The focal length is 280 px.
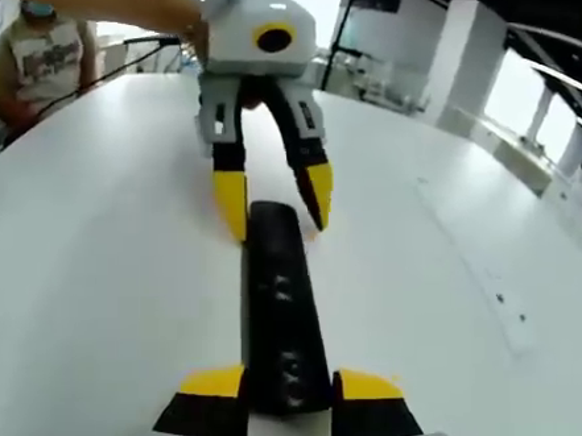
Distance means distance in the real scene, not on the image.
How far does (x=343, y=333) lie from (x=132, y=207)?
18.6 cm

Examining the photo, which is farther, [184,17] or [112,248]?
[184,17]

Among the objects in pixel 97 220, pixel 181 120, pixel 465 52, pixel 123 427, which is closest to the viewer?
pixel 123 427

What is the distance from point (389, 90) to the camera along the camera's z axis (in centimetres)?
266.6

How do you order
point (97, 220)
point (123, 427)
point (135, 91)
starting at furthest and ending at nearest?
point (135, 91)
point (97, 220)
point (123, 427)

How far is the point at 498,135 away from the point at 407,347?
3.158m

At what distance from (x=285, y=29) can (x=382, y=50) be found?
3.770 metres

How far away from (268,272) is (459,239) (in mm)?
236

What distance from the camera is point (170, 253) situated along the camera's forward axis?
17.6cm

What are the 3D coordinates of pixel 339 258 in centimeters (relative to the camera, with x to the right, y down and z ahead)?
(3.7, 3.1, 21.0)

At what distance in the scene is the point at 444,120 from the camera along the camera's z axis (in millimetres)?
2973

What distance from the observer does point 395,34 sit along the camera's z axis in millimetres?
2936

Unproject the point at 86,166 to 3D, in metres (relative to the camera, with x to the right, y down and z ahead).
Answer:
(-0.216, -0.058, 0.234)

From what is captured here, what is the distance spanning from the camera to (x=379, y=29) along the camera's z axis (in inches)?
114.08

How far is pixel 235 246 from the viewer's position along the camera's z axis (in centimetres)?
19.5

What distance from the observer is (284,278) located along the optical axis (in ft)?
0.542

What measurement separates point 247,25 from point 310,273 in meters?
0.183

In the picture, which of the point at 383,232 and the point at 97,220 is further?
the point at 383,232

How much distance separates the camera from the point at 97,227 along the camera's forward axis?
6.93 inches

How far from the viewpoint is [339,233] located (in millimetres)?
233

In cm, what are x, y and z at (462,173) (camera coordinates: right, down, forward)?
(35.0, -9.6, 48.8)

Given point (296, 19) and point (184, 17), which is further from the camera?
point (184, 17)

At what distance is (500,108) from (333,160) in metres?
4.270
